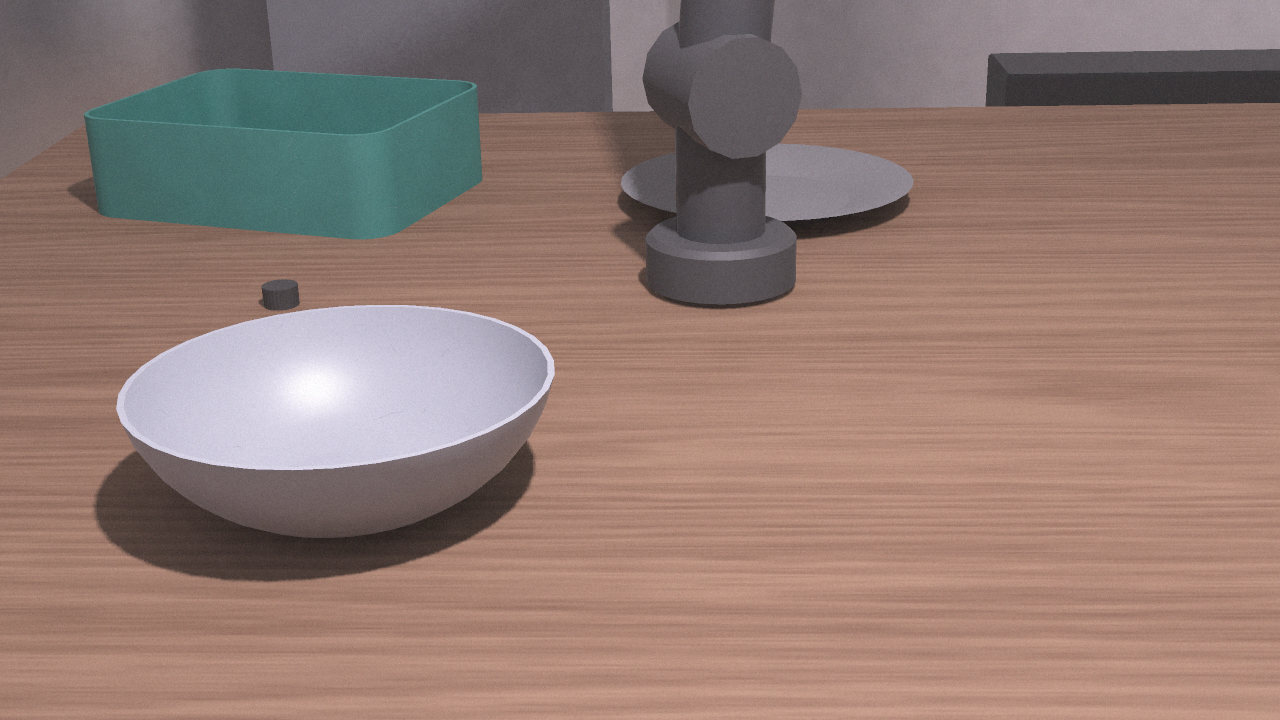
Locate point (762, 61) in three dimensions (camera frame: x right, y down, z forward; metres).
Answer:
(0.069, -0.169, 0.911)

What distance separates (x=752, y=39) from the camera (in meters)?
0.904

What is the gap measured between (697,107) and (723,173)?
0.050 m

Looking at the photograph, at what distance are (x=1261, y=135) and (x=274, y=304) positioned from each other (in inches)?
32.05

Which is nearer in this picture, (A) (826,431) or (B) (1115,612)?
(B) (1115,612)

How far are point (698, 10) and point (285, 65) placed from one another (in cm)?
159.5

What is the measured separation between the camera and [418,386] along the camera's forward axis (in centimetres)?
79.2

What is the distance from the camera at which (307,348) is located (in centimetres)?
79.5

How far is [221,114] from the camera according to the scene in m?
1.303

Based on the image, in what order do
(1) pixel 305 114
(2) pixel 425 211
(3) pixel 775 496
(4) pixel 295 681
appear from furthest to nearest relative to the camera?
(1) pixel 305 114, (2) pixel 425 211, (3) pixel 775 496, (4) pixel 295 681

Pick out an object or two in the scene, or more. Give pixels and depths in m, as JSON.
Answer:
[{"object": "bowl", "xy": [338, 415], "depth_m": 0.787}, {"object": "cap", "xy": [280, 294], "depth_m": 0.965}]

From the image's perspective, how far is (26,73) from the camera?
3.843m

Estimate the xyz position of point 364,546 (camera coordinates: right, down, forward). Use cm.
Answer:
(-11.7, 8.0, 68.8)

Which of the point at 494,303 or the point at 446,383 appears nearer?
the point at 446,383

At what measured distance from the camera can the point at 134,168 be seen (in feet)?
3.743

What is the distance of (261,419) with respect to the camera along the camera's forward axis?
0.773 meters

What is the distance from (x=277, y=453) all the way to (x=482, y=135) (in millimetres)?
652

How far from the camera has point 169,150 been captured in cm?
112.5
